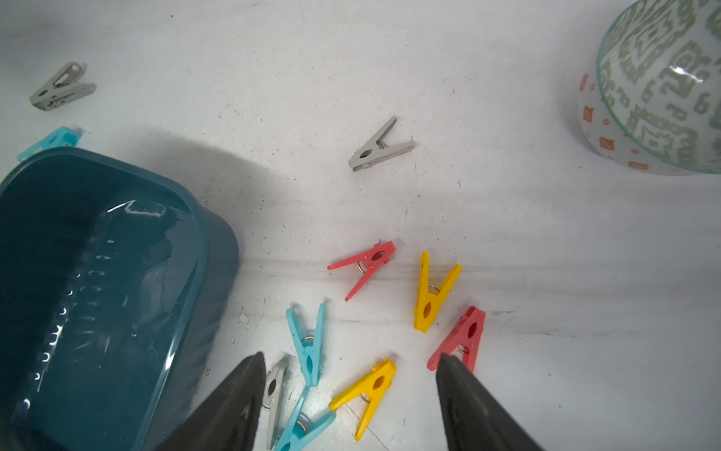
- In the direction the gripper is pointing, how far off is the dark teal storage box seen at (98, 273)? Report lengths in m. Number only.
= 0.117
- In the eye-in-hand camera, how far vertically is the yellow clothespin seen at (368, 393) from the gripper's approach line? Report lengths in m.
= 0.095 down
- Quick one: lateral offset from the jaws to the yellow clothespin seen at (368, 393)? Report lengths in m.
= 0.011 to the right
- What's the z-distance of the yellow clothespin seen at (368, 393) from the camera? Report lengths in m. Number only.
= 0.183
- Is the dark teal storage box seen at (98, 273) to your left, gripper-wise?
= yep
